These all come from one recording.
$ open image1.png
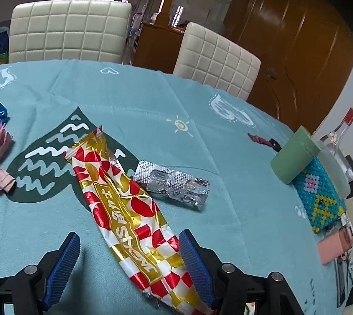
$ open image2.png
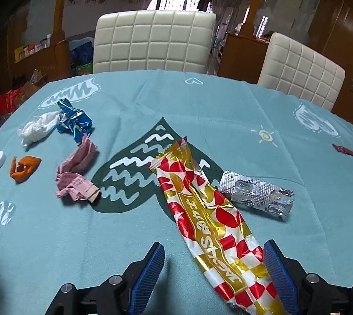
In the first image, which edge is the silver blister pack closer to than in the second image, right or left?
left
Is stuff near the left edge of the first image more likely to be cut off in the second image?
no
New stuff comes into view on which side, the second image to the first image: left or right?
right
